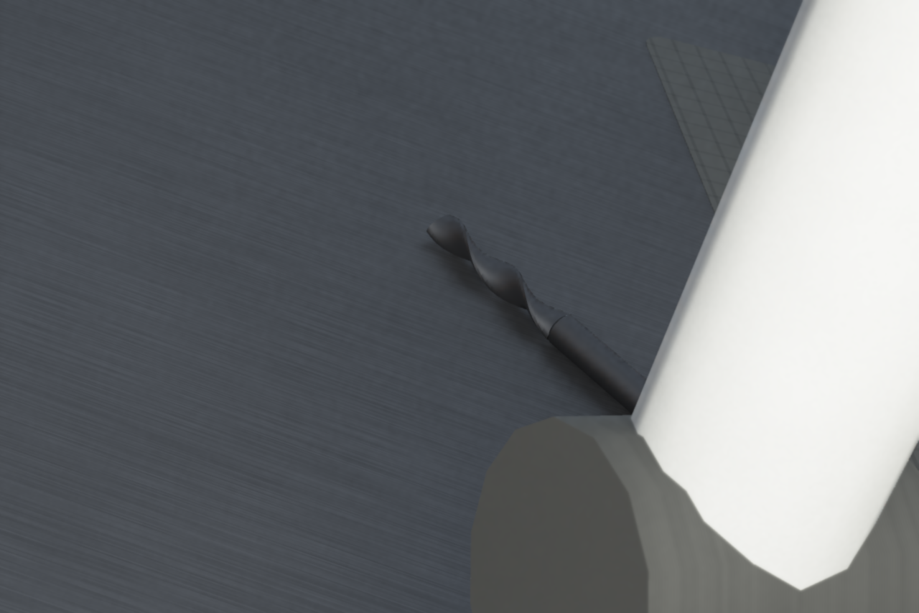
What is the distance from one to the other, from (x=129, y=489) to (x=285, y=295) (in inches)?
4.27

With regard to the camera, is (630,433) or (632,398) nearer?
(630,433)

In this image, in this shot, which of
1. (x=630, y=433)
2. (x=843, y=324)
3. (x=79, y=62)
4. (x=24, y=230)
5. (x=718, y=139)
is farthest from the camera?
(x=718, y=139)

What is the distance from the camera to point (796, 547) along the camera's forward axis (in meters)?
0.25

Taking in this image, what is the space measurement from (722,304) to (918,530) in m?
0.06

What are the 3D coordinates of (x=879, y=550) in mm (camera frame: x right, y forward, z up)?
(64, 263, -37)

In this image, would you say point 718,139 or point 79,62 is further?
point 718,139

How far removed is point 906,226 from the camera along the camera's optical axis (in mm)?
224

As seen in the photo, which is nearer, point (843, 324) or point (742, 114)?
point (843, 324)

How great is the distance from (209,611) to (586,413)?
157 mm

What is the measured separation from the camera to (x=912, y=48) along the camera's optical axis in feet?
0.70

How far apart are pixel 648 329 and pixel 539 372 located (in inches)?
2.26

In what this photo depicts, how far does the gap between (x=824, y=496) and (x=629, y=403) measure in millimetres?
281

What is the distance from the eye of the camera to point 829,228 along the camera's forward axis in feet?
0.74

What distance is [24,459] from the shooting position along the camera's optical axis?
16.97 inches

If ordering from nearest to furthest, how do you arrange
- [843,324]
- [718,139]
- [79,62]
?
[843,324] → [79,62] → [718,139]

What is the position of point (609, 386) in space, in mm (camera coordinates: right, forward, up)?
(46, 531, -25)

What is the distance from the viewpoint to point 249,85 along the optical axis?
62.8 cm

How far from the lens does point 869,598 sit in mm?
262

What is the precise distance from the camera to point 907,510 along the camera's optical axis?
26.9cm

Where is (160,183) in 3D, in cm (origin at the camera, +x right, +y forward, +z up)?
(-9.6, 55.5, 4.0)

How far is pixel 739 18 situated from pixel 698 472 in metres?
0.62

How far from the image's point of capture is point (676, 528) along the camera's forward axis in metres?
0.25
